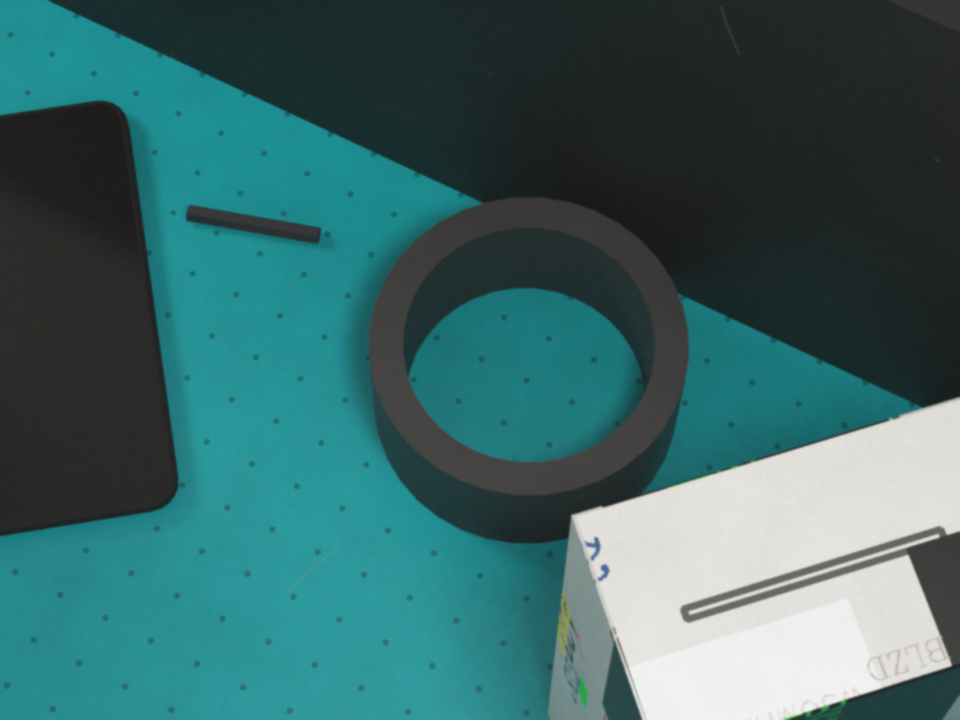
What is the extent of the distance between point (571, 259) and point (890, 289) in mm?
105

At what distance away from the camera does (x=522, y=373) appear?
86.0 cm

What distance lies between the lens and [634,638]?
2.057 ft

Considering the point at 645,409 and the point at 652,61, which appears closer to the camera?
the point at 652,61

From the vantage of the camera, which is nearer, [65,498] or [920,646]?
[920,646]

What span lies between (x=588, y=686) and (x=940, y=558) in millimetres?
112

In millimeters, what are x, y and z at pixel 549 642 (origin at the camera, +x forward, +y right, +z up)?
(828, 21, -87)

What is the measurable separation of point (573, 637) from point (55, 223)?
259 mm

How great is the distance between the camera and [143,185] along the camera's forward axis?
883 millimetres

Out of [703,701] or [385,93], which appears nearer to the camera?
[703,701]

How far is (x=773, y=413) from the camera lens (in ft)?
2.81

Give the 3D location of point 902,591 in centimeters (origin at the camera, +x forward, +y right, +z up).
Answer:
(63.2, 9.9, -5.4)

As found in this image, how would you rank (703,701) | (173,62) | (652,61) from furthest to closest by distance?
1. (173,62)
2. (652,61)
3. (703,701)

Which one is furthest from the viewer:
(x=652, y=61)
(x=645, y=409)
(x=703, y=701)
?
(x=645, y=409)

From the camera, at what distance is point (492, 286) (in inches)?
34.08

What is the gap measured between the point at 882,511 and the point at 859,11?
0.12m

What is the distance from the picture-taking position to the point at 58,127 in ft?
2.89

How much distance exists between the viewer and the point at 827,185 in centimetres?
75.4

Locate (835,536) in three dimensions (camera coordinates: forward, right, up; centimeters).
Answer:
(63.6, 8.4, -4.2)

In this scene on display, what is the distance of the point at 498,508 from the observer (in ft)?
2.66

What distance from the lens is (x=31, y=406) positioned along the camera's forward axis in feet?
2.78

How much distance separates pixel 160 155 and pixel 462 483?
0.555ft

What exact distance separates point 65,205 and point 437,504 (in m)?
0.16
